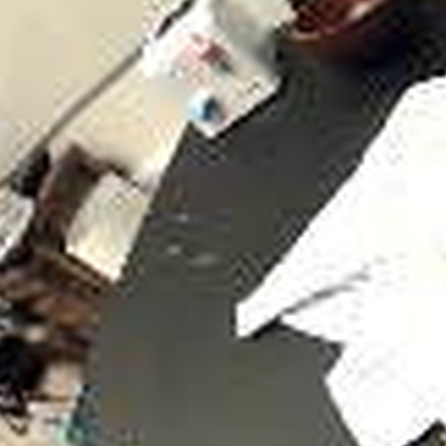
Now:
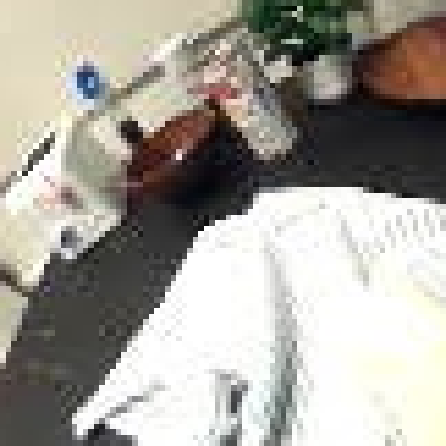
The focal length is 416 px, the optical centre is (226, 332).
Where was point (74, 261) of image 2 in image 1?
[216, 138]
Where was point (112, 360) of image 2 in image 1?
[287, 245]
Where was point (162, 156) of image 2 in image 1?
[337, 13]
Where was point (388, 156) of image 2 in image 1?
out of view
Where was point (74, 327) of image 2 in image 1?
[222, 210]
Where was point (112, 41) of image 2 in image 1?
out of view
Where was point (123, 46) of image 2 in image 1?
out of view
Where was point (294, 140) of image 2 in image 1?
out of view
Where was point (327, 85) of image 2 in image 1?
out of view
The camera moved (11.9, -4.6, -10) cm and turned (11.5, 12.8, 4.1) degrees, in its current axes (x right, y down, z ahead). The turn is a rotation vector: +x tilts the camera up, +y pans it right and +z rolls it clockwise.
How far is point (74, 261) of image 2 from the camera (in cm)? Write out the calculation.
Same point in image 1: (216, 138)
Lens distortion: too large to triangulate
Estimated depth ~ 84.2 cm
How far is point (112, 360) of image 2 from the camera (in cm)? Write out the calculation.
Same point in image 1: (287, 245)
Lens distortion: small
With the camera's turn undone = (287, 245) rotated by (-11.5, -12.8, -4.1) degrees = (190, 330)
Shift in x = 190 - 112 = 78 px
Pixels from centre = 190 - 226 = -36 px
Depth = (focal length * move right - pixels from centre * move ahead) / shift = (416 * 11.9 - (-36) * (-10)) / 78 = (4950.4 - 360) / 78 = 4590.4 / 78 = 58.9 cm
